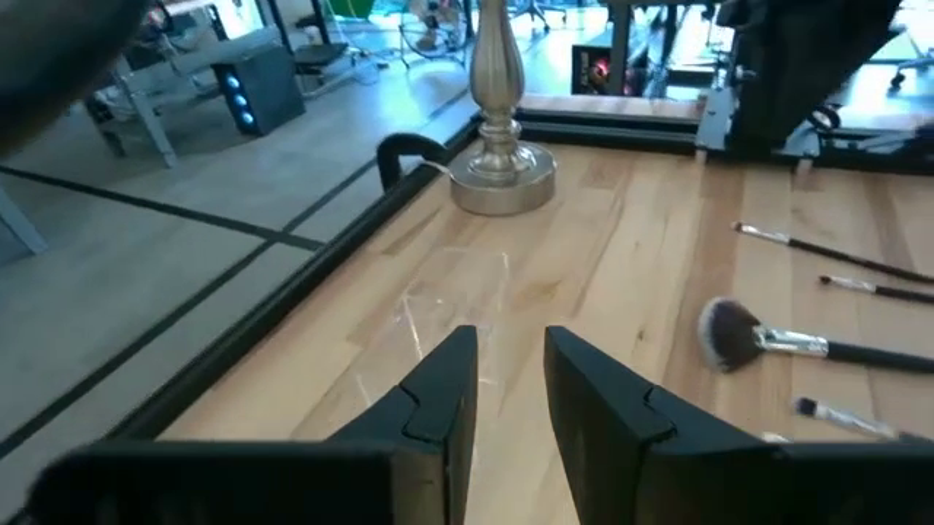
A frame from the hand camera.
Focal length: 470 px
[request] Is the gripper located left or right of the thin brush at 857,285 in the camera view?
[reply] Left.
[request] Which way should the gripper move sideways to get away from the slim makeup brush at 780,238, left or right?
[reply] Left.
